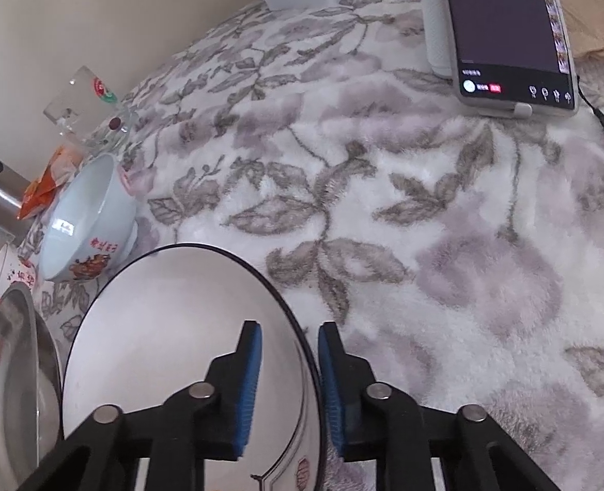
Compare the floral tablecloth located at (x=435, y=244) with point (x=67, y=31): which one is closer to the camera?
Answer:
the floral tablecloth located at (x=435, y=244)
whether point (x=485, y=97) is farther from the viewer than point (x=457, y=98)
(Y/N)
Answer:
N
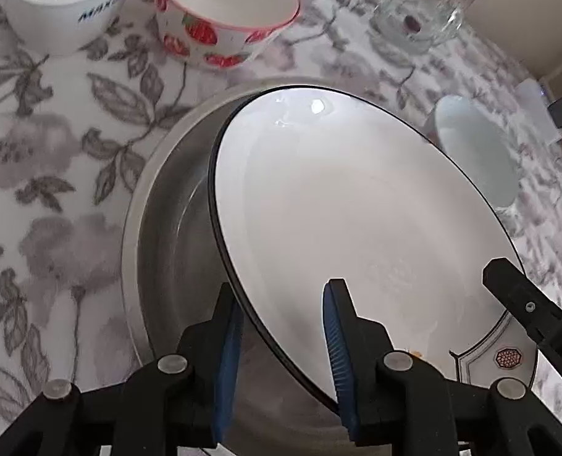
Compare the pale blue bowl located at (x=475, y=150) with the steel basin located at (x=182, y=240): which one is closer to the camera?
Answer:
the steel basin
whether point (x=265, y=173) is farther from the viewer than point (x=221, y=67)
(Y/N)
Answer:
N
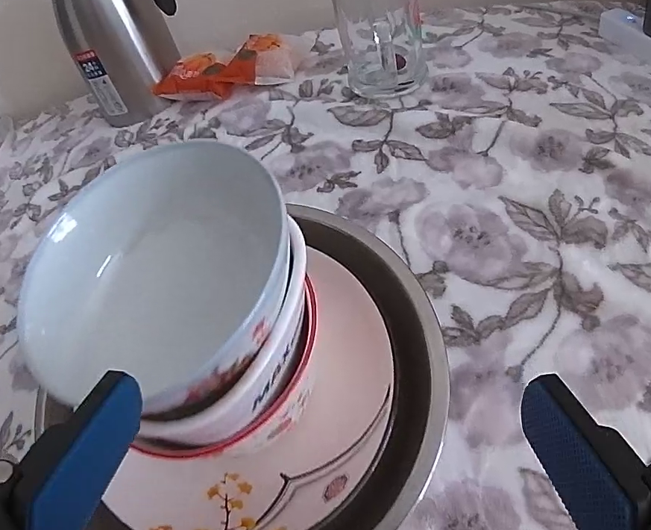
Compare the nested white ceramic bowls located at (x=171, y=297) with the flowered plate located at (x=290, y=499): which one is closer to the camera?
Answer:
the nested white ceramic bowls
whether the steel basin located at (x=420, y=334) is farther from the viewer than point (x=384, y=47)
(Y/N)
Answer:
N
